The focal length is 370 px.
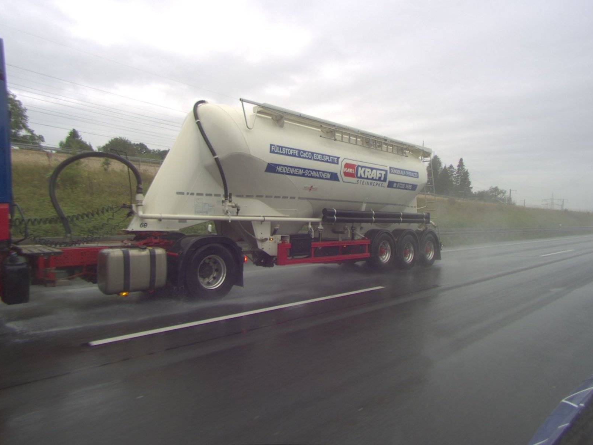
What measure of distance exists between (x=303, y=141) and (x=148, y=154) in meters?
3.29

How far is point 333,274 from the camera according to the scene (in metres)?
9.04

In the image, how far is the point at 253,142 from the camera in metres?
7.34

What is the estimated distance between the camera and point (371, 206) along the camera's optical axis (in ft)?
33.5

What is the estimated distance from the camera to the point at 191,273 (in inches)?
251

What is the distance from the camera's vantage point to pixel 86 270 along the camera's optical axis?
514cm

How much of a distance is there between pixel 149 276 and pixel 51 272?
1.35 meters

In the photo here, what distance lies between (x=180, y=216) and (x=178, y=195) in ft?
1.91

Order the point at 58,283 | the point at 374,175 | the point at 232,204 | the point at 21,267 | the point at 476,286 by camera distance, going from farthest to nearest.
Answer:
1. the point at 374,175
2. the point at 476,286
3. the point at 232,204
4. the point at 58,283
5. the point at 21,267

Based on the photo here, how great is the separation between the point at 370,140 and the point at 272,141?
3421 millimetres

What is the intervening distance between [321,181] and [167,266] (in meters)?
4.06

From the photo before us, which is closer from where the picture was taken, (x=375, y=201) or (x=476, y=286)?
(x=476, y=286)

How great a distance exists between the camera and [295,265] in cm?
981

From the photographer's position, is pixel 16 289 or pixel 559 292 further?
pixel 559 292

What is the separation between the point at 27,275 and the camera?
4.61 metres

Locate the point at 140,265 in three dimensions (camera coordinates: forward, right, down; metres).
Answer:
(5.99, -2.59, 0.68)

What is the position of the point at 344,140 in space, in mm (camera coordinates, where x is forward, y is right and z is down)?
(9090, 1188, -1946)

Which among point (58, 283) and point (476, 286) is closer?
point (58, 283)

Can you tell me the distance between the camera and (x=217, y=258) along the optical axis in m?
6.56

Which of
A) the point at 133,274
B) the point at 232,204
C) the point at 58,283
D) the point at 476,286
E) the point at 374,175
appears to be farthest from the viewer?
the point at 374,175

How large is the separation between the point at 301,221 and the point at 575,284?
6.46m

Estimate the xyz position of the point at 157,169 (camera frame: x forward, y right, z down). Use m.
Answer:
(6.92, -2.67, -0.98)

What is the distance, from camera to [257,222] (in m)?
8.38
